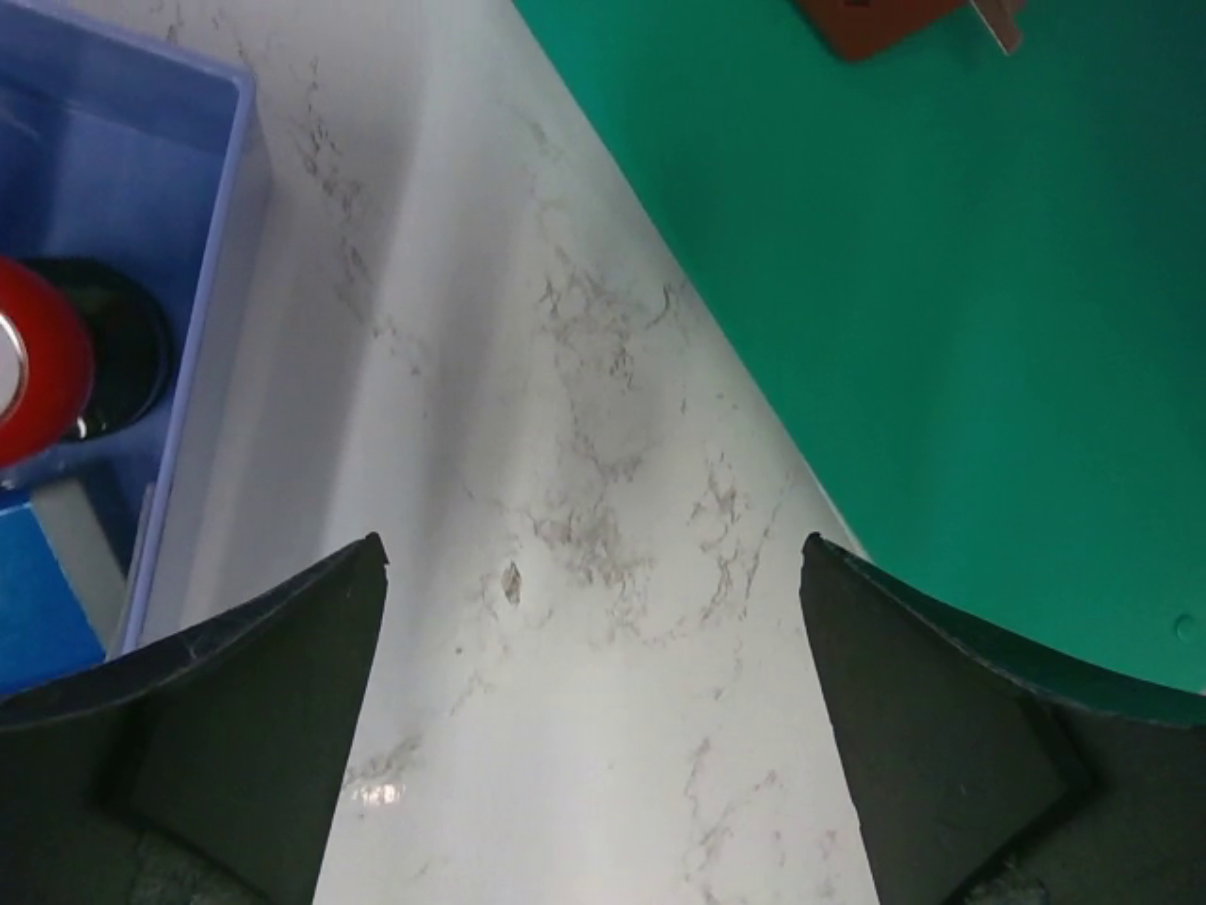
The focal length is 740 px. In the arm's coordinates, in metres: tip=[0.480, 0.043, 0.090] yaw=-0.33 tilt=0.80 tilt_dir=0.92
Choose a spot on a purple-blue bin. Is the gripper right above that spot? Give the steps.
Purple-blue bin: at (132, 142)
Going straight down, the gripper lands at: (516, 497)
Offset right in the picture ≈ -0.092 m
Offset up in the picture ≈ 0.092 m
Picture right, in the arm's axes = (cos(yaw), sin(yaw)) = (cos(-0.33), sin(-0.33)) = (0.946, -0.324)
Picture up, in the arm's axes = (-sin(yaw), cos(yaw)) = (0.324, 0.946)
Move = offset right · picture right + offset up · picture up = -0.092 · (0.946, -0.324) + 0.092 · (0.324, 0.946) = (-0.057, 0.117) m
New position = tip + move = (0.480, 0.043) + (-0.057, 0.117) = (0.423, 0.160) m
Distance to move = √((-0.057)² + 0.117²) = 0.130 m
Lined up (within 0.02 m)? 0.130 ≥ 0.02, so no
